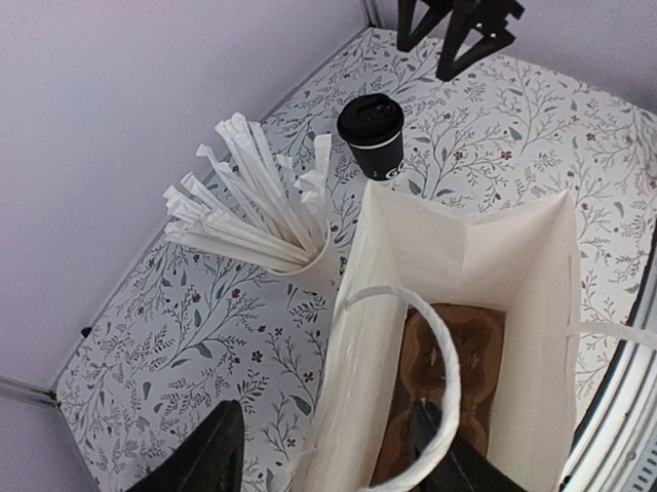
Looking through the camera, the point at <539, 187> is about 42.9 cm away.
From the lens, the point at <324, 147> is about 29.4 cm away.
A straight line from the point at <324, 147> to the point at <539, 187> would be 33.3 cm long.
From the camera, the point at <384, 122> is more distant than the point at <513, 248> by 21.9 cm.
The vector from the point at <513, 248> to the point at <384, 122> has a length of 27.0 cm.
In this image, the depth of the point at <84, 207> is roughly 49.6 cm.
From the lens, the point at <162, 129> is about 54.8 cm away.
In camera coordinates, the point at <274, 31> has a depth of 61.1 cm.
